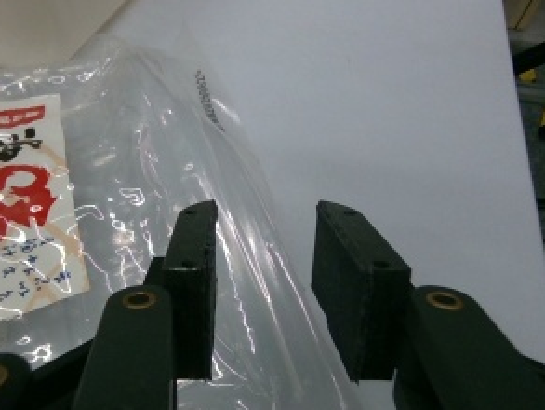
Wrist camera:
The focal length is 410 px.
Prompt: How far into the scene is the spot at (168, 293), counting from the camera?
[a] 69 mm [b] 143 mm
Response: a

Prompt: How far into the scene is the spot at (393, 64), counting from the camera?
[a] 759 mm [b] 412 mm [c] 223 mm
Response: c

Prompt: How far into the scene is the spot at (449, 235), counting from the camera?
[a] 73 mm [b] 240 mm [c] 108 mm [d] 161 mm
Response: d

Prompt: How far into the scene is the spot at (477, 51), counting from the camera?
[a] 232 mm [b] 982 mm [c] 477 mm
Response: a

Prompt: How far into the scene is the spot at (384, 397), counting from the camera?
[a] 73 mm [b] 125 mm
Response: b

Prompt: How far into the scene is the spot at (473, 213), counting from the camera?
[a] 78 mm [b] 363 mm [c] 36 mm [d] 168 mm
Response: d

